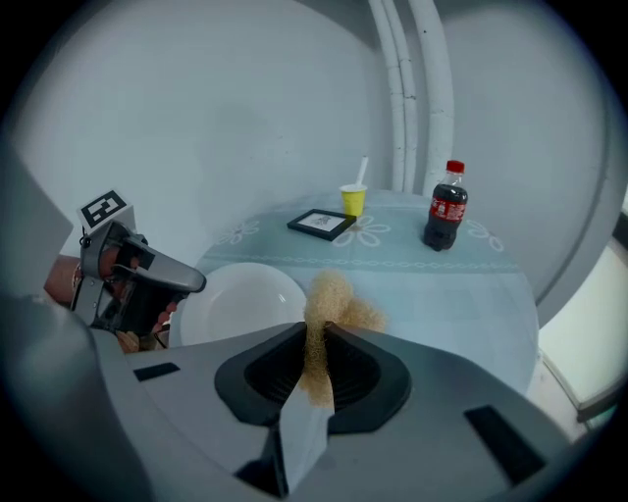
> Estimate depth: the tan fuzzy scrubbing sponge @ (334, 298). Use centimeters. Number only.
11.3
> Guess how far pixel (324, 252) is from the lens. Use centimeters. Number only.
29.5
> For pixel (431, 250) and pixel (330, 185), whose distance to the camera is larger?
pixel (330, 185)
